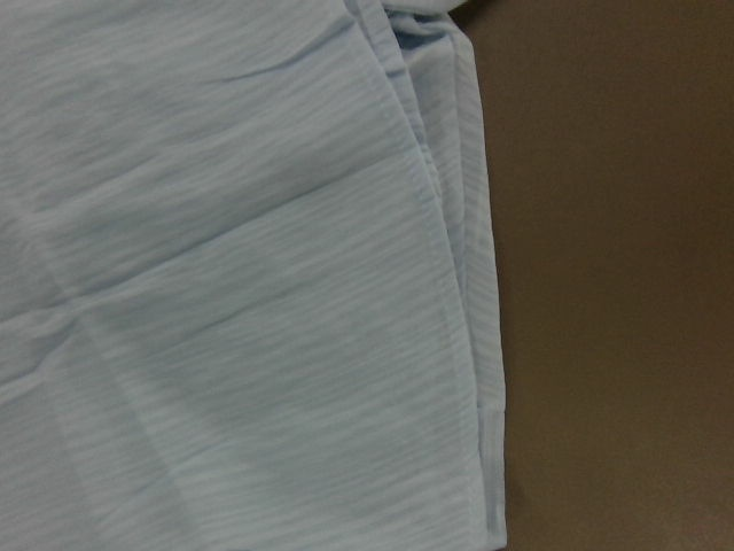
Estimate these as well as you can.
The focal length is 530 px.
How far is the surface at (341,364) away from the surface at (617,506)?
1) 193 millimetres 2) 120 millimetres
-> 2)
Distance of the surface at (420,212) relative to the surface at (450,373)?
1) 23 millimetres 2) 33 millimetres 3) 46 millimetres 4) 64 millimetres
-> 4)
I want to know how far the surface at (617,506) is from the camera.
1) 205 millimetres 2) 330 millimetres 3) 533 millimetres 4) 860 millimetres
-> 1)
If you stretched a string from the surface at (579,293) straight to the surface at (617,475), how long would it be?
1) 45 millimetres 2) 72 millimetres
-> 2)
